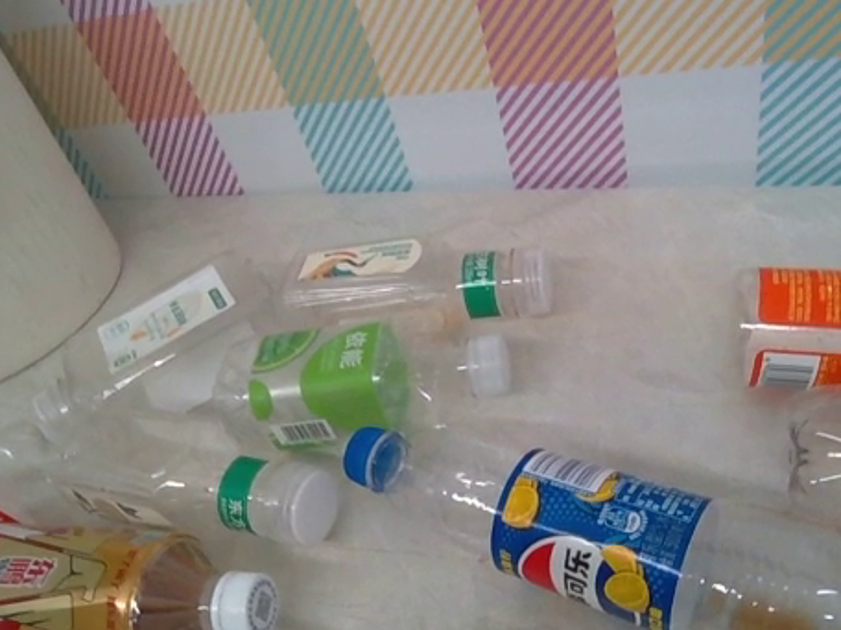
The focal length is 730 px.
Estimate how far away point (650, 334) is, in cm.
41.9
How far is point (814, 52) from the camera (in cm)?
42.5
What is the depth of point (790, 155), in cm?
47.5
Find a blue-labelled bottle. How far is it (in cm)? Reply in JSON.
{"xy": [758, 586], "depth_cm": 25.0}
